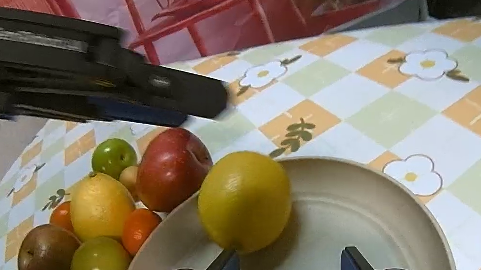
the beige plate near (x=379, y=219) → the yellow lemon near (x=244, y=201) length (mm): 77
width (the red apple) (mm): 62
farther object (the beige plate | the red apple): red apple
distance from camera to the yellow lemon (mm): 197
